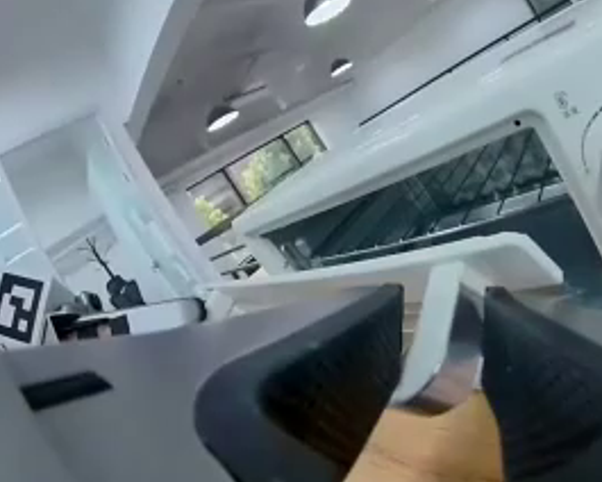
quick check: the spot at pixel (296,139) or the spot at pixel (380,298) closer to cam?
The spot at pixel (380,298) is in front.

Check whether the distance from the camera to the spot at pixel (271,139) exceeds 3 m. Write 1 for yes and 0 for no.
1

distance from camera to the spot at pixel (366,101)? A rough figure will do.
Its depth is about 5.4 m.

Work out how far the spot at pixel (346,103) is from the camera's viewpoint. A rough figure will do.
Somewhere near 5.5 m.

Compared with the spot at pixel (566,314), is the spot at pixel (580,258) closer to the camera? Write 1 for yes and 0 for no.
0

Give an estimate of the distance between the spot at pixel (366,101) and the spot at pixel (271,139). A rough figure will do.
That's roughly 1.7 m.

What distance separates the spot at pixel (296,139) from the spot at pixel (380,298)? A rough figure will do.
It comes to 6.0 m.

